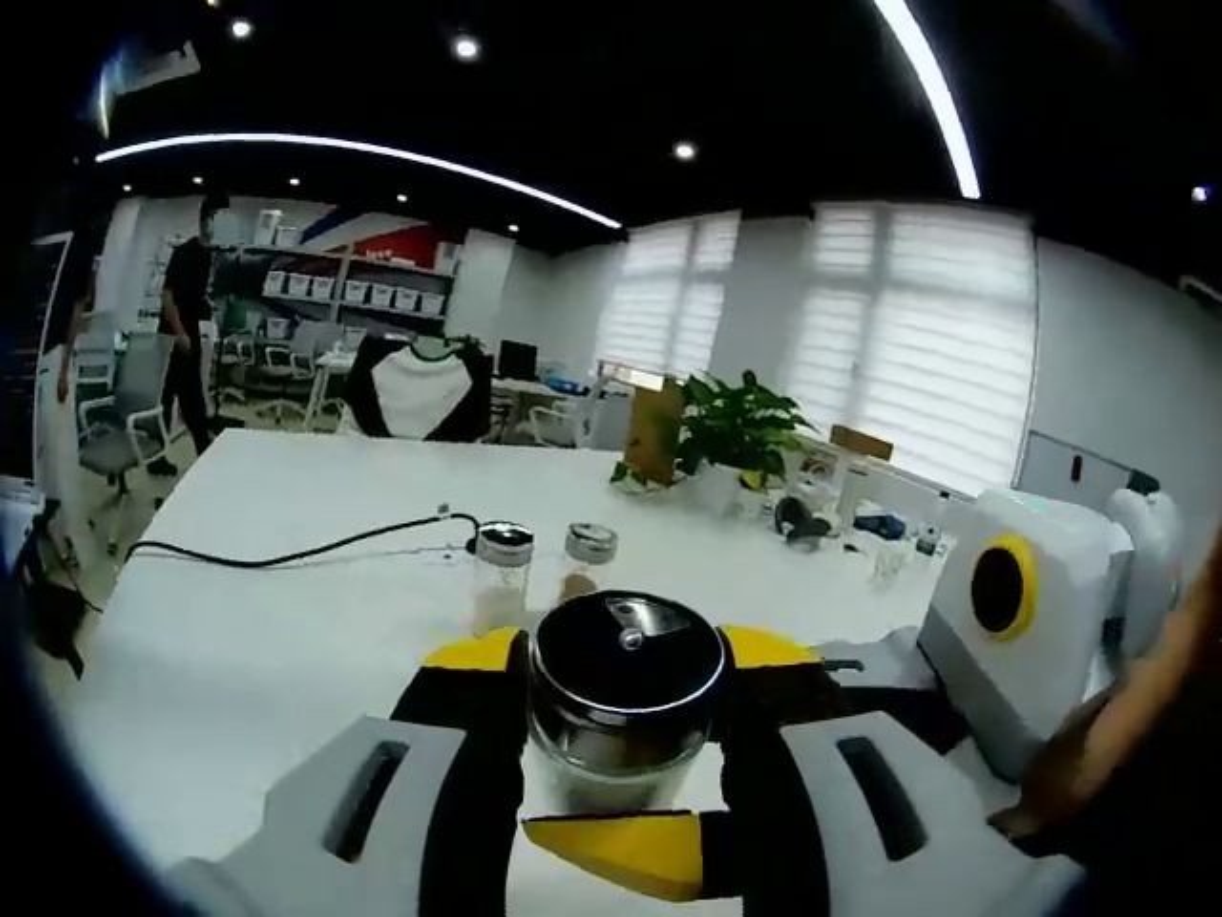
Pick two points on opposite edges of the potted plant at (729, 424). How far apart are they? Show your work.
True size: about 30.8 cm
Opposite edges: (698, 376), (765, 478)
Size in pixels = sqrt((765 - 698)^2 + (478 - 376)^2) = 122 px
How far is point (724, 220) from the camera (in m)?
3.09
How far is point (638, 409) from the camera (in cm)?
124.7
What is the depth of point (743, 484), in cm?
96.8
